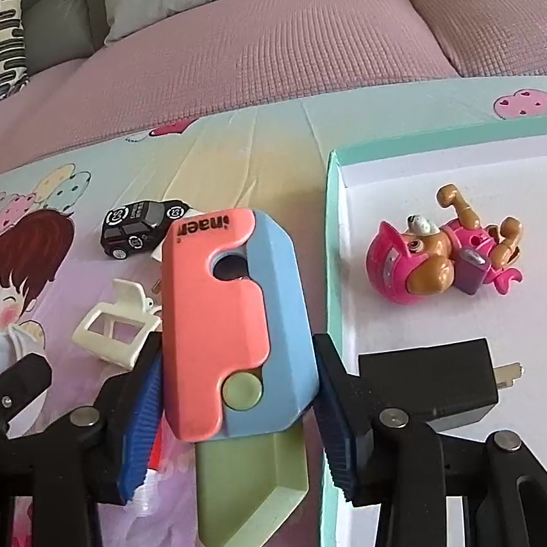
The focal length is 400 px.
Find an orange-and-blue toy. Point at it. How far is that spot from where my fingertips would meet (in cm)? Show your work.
Where the fingertips would meet: at (237, 347), depth ≈ 12.9 cm
Orange-and-blue toy: at (239, 361), depth ≈ 9.7 cm
Forward = object depth - fingertip depth = 9.7 - 12.9 = -3.2 cm
Right of the fingertips ≈ 0.0 cm
Down from the fingertips ≈ -0.5 cm
Distance = sqrt(forward^2 + right^2 + down^2) = sqrt((-3.2)^2 + 0.0^2 + (-0.5)^2) = 3.2 cm
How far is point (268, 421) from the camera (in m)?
0.090
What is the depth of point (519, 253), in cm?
16.2
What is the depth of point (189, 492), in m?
0.163
